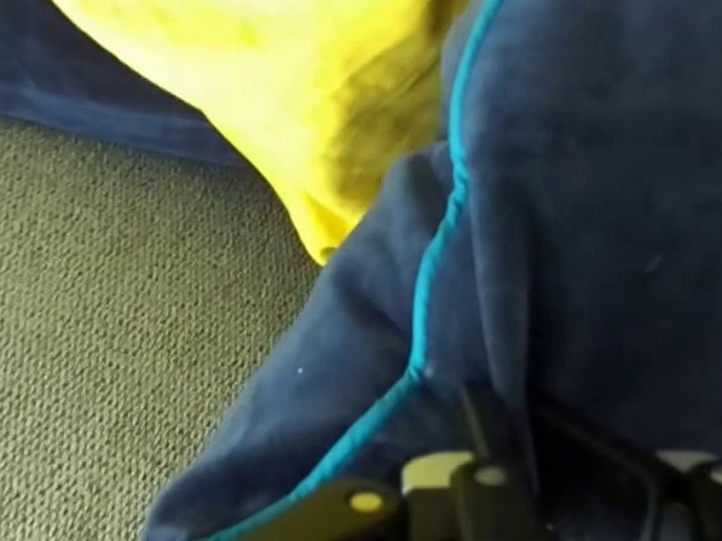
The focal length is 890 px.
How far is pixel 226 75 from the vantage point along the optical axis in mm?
293

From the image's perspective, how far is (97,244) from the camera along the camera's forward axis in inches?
14.37

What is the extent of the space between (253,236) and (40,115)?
0.099 meters

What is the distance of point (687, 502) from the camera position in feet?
0.385

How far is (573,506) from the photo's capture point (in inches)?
5.46

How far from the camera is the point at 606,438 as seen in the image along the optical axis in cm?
13.9

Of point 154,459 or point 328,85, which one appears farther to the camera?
point 154,459

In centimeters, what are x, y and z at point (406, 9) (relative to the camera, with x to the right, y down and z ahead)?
(1.3, -7.5, 26.1)

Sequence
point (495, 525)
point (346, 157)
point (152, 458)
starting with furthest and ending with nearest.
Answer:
point (152, 458) → point (346, 157) → point (495, 525)

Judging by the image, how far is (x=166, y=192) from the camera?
0.388 meters

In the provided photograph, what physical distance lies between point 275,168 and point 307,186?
14 millimetres

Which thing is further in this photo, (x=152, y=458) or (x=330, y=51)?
(x=152, y=458)

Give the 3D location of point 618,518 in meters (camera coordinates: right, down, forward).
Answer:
(0.034, 0.033, 0.116)

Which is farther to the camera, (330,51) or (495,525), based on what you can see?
(330,51)

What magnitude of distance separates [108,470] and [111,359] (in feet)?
0.143

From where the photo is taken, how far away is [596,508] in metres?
0.133

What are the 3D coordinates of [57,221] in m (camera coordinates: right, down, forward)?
(-0.125, -0.020, 0.366)

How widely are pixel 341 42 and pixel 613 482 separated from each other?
0.582 ft

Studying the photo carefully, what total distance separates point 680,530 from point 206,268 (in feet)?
0.940

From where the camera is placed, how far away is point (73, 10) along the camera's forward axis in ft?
1.004

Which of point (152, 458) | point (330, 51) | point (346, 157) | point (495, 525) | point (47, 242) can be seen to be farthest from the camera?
point (47, 242)

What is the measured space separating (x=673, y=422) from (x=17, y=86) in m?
0.288

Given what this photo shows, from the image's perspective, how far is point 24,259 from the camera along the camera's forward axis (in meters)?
0.353
